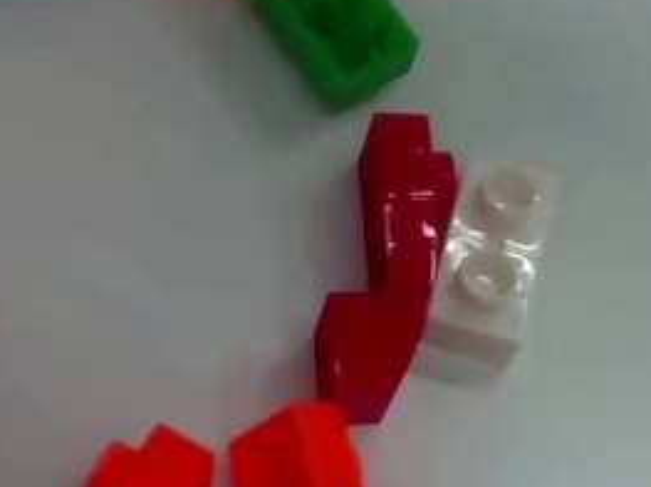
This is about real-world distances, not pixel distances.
The vector from pixel (60,45) to pixel (325,122) has a length of 44 mm.
The camera sees pixel (454,55) at a depth of 258 mm.
The distance separating pixel (228,357) and pixel (454,55) is roughly 68 mm.
The vector from pixel (122,255) to pixel (251,379) has a length of 28 mm.
The estimated depth of pixel (58,206) from the camera is 236 mm.
By my estimate, pixel (60,45) is 249 mm from the camera.
